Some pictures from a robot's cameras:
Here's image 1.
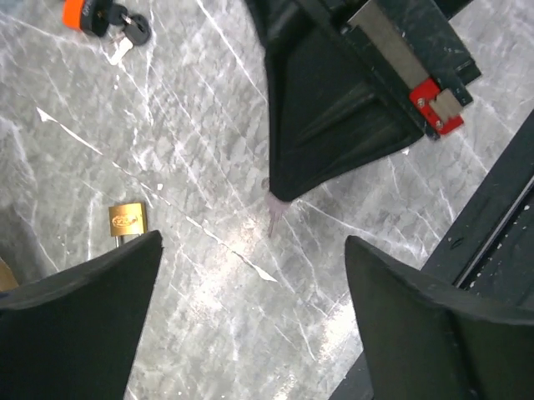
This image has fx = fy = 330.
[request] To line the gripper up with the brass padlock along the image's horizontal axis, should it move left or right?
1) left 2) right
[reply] 1
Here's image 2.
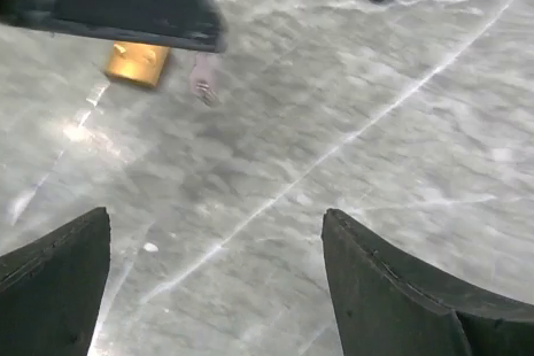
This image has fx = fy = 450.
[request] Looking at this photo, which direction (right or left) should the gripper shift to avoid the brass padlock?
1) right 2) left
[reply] 1
